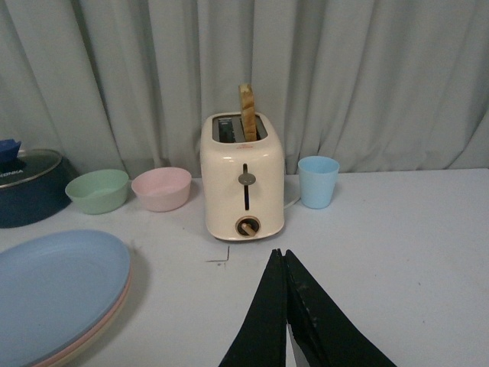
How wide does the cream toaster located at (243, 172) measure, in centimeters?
Width-wise, the cream toaster located at (243, 172) comes in at 12.5 centimeters.
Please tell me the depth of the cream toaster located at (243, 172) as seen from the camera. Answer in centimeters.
Seen from the camera, the cream toaster located at (243, 172) lies at a depth of 42.7 centimeters.
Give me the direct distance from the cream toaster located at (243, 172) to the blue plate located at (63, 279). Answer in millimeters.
Going straight from the cream toaster located at (243, 172) to the blue plate located at (63, 279) covers 307 millimeters.
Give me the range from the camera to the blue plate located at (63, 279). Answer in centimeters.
The camera is separated from the blue plate located at (63, 279) by 44.3 centimeters.
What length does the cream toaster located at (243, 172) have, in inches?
The longest side of the cream toaster located at (243, 172) is approximately 7.7 inches.
